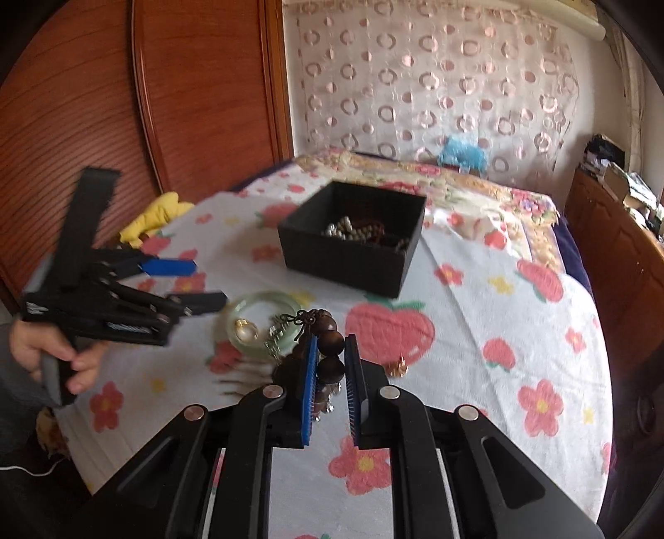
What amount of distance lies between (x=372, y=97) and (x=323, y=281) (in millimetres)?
2001

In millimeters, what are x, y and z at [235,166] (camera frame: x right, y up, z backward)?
(-446, 529, -1047)

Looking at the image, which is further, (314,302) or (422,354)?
(314,302)

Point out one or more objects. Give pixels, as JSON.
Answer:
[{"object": "dark brown wooden bead bracelet", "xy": [330, 342]}]

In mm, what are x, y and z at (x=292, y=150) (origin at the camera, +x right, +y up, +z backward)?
(-369, 1248, -2225)

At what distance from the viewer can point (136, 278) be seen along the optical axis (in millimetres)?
286

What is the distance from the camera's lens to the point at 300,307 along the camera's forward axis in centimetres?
23.9

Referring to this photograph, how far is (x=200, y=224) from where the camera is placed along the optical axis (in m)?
0.377

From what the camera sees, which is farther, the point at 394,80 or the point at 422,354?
the point at 394,80

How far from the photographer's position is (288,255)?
0.265 metres

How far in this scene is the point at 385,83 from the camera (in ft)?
4.915

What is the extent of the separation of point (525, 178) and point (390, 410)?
216.1 cm

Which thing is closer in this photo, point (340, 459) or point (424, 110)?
point (340, 459)

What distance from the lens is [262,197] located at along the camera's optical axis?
0.427 m

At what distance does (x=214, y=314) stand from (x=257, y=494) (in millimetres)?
221

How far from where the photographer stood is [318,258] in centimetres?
24.7

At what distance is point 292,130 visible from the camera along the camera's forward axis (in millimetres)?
2089

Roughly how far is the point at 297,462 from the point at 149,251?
0.373m
